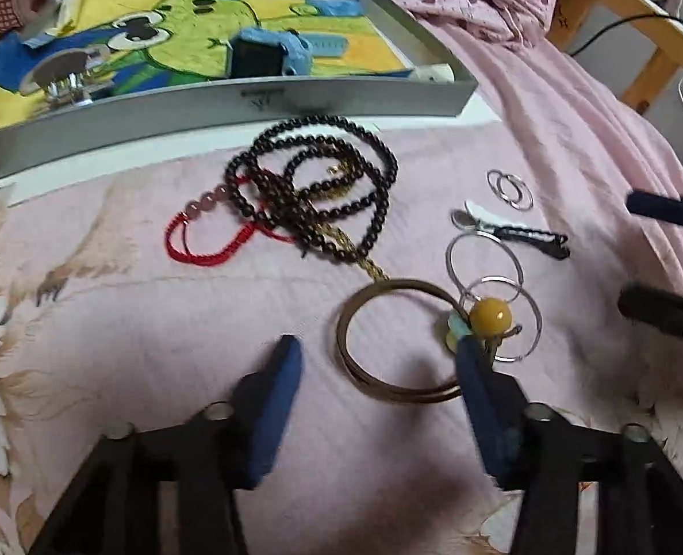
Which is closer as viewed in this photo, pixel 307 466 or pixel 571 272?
pixel 307 466

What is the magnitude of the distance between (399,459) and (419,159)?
0.549 ft

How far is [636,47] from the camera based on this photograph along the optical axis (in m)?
0.312

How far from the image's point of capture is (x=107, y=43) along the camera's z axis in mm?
192

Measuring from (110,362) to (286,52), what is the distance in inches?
6.69

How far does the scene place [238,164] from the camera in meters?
0.164

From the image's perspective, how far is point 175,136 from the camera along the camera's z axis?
16.5cm

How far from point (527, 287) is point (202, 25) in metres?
0.320

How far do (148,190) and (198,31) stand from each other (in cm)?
18.3

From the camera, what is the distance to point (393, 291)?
0.149 meters

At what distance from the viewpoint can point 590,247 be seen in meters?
0.197

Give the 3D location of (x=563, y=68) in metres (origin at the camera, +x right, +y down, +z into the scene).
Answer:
(0.314, -0.299, 0.367)

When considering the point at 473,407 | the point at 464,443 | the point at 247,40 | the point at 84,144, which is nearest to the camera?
the point at 473,407

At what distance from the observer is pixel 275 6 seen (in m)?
0.274

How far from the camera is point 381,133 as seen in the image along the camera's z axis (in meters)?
0.208

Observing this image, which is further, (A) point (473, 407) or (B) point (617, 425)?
(B) point (617, 425)

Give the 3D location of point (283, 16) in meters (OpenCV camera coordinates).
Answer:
(-0.062, -0.246, 0.267)

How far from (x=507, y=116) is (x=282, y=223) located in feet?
0.786

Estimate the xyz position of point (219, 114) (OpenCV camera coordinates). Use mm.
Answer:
(-67, -85, 167)

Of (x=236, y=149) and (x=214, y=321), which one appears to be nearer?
(x=214, y=321)

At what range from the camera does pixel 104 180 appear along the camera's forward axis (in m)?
0.140

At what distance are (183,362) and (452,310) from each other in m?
0.110

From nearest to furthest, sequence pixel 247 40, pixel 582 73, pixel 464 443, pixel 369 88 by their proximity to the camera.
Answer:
pixel 464 443
pixel 247 40
pixel 369 88
pixel 582 73
